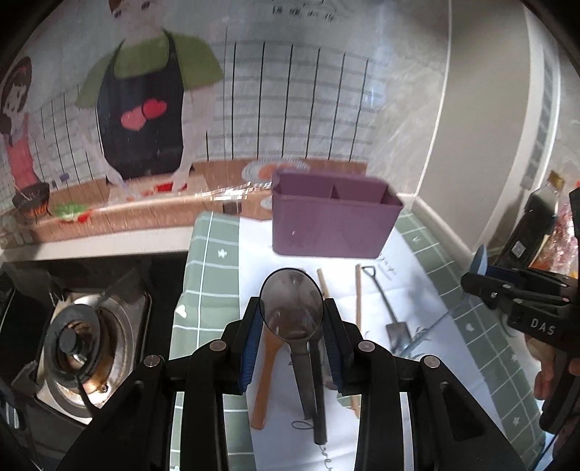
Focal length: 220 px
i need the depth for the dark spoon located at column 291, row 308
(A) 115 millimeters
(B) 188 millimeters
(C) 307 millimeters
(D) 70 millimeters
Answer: A
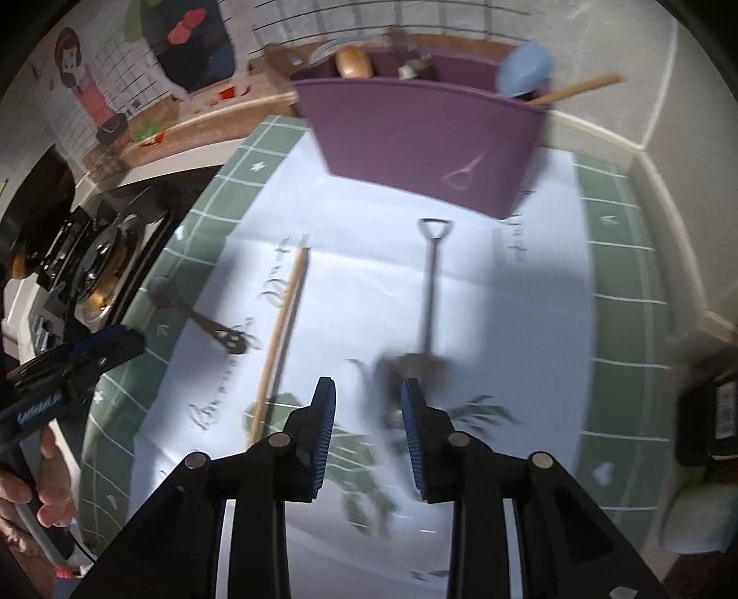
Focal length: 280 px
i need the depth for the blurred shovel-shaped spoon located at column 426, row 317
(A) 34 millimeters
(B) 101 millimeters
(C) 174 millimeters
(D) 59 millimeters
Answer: C
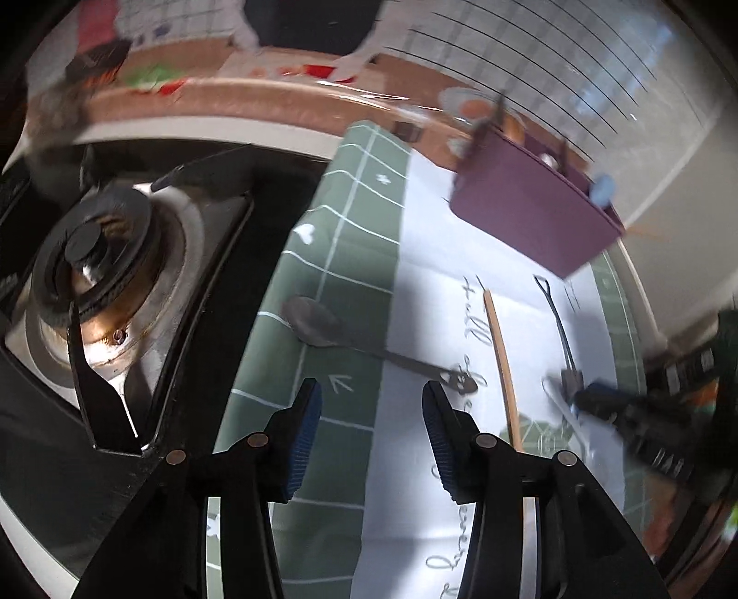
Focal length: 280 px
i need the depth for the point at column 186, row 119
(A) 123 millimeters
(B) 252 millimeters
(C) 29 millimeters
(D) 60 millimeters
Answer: B
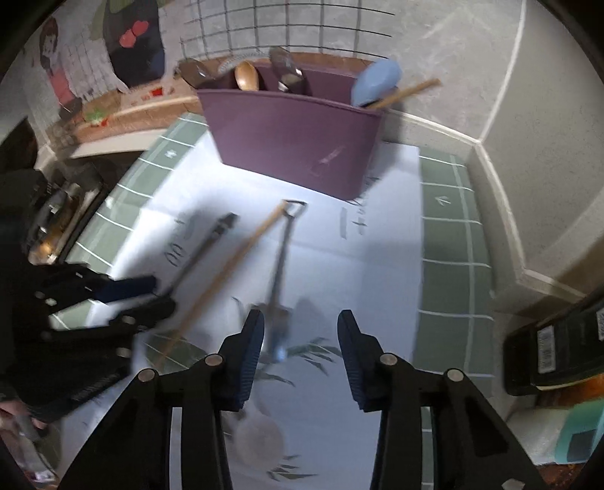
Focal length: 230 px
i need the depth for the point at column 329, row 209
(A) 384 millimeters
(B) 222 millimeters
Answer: B
